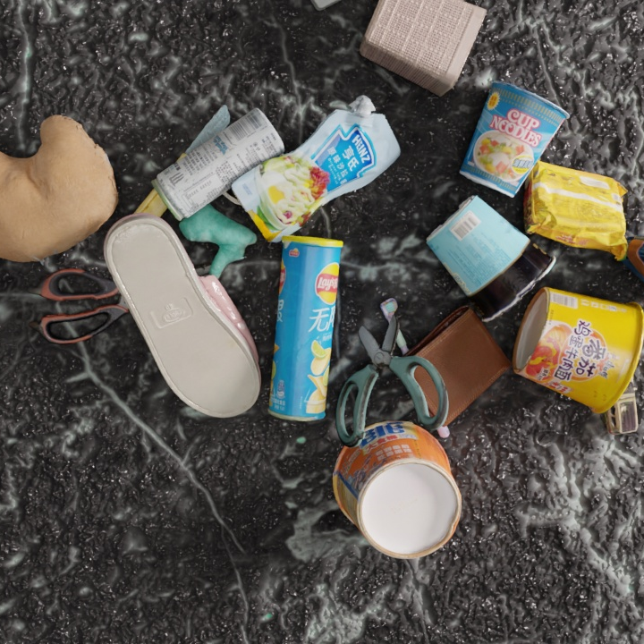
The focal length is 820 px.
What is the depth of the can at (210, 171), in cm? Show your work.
Edges: (164, 202), (274, 126)
Actual size ≈ 14.9 cm
Size in pixels = √((274 - 164)² + (202 - 126)²) = 134 px
Depth = focal length · actual size / size in pixels = 820 · 14.9 / 134 = 91.2 cm
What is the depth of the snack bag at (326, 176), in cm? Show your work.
Edges: (250, 217), (387, 121)
Actual size ≈ 19.1 cm
Size in pixels = √((387 - 250)² + (217 - 121)²) = 167 px
Depth = focal length · actual size / size in pixels = 820 · 19.1 / 167 = 93.8 cm
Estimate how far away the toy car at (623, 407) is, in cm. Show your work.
Edges: (632, 381), (632, 433)
Actual size ≈ 6.4 cm
Size in pixels = 433 - 381 = 52 px
Depth = focal length · actual size / size in pixels = 820 · 6.4 / 52 = 100.9 cm
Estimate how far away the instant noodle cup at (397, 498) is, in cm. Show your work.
Edges: (399, 421), (399, 558)
Actual size ≈ 16.5 cm
Size in pixels = 558 - 421 = 137 px
Depth = focal length · actual size / size in pixels = 820 · 16.5 / 137 = 98.8 cm
